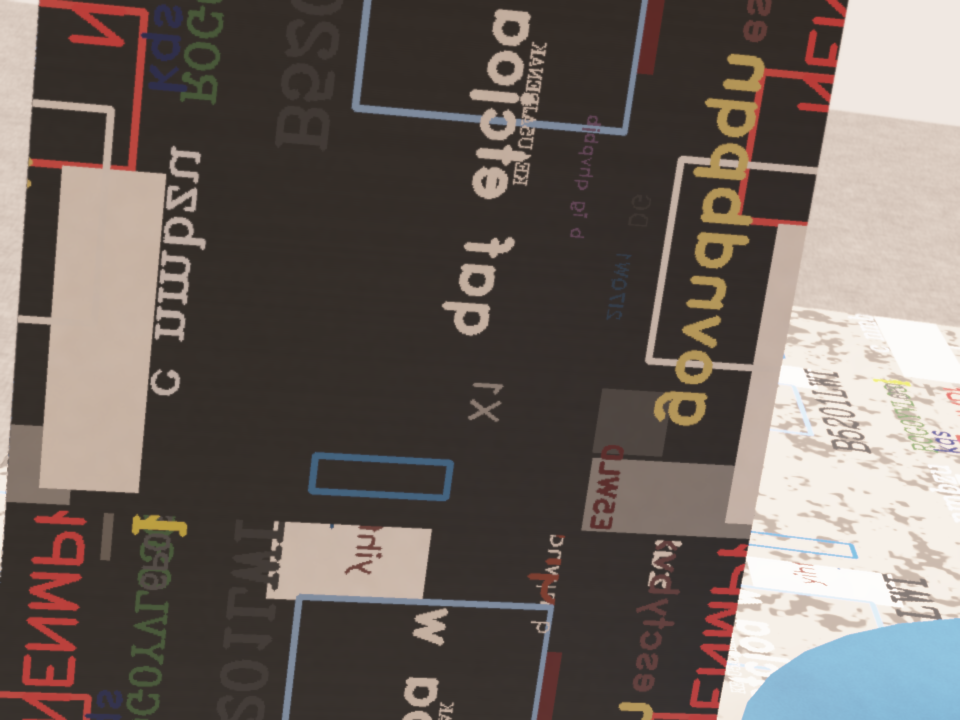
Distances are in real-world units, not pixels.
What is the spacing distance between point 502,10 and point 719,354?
0.102m

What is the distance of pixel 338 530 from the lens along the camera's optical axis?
0.540m

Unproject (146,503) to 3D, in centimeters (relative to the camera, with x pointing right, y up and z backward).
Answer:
(-7.9, -3.4, -52.9)

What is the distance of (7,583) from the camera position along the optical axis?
530mm

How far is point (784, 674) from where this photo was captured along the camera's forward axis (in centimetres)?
68.4

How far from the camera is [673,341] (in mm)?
539

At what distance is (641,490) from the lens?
0.551 meters

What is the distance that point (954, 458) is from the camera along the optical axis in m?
0.941

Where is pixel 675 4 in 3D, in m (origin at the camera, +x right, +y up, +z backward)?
(0.045, 0.082, -0.510)

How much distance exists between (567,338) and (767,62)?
0.264 ft

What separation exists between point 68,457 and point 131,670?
0.058 metres

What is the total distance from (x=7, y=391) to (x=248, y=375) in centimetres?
227.9

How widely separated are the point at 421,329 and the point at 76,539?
96 mm

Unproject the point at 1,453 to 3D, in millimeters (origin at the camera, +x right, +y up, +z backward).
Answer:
(-549, -107, -2550)

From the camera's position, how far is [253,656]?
54.8 cm

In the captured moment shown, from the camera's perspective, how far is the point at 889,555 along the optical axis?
82.9 centimetres

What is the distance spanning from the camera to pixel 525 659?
561 mm

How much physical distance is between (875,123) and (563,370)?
15.223 ft

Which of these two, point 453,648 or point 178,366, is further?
point 453,648
